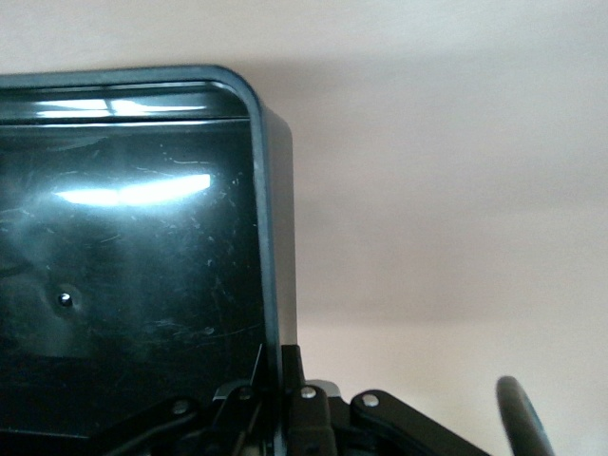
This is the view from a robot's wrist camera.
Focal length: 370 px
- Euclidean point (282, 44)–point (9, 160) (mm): 188
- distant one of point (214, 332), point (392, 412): point (214, 332)
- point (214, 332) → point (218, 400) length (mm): 97
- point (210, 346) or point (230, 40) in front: point (210, 346)
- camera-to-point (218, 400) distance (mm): 123
